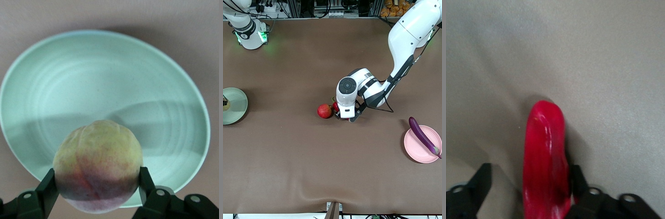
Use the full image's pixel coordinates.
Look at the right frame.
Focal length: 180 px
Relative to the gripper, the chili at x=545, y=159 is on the right.
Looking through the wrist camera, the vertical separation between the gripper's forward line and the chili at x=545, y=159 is 3 cm up.
